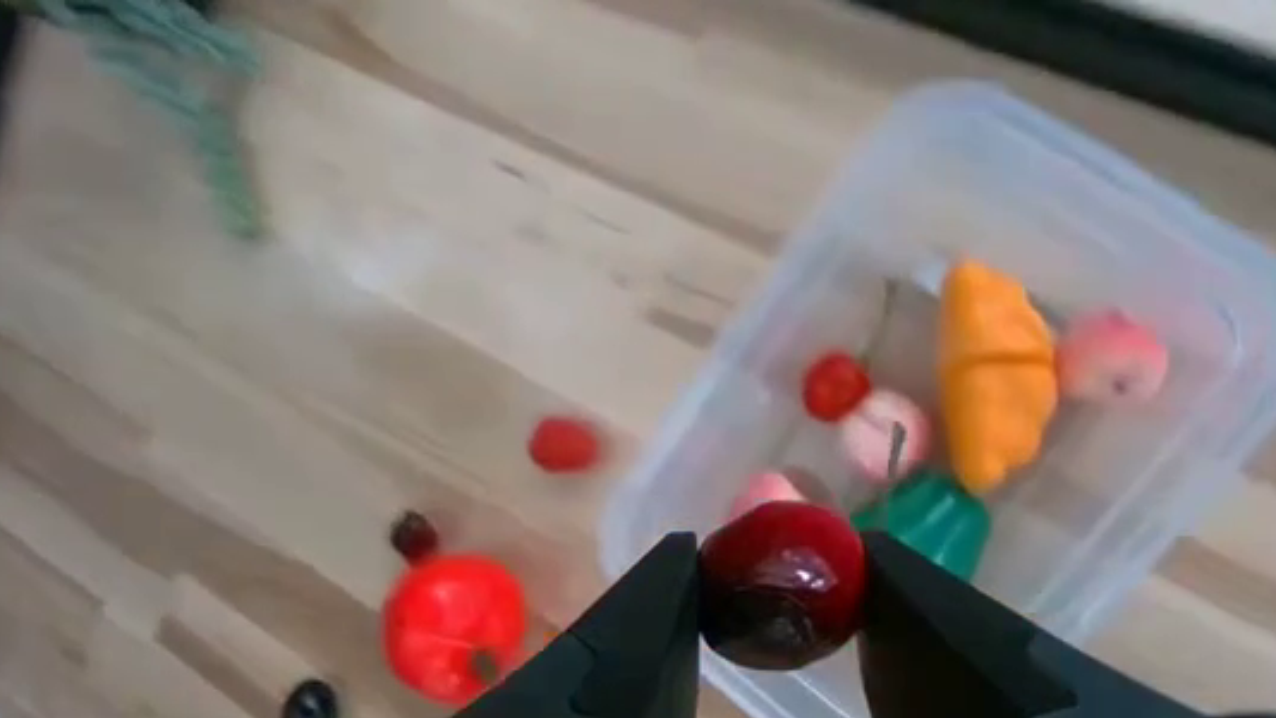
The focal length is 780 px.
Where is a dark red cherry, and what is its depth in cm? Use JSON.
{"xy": [779, 582], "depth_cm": 9.5}
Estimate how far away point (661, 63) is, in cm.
31.2
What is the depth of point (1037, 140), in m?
0.27
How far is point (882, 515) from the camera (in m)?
0.26
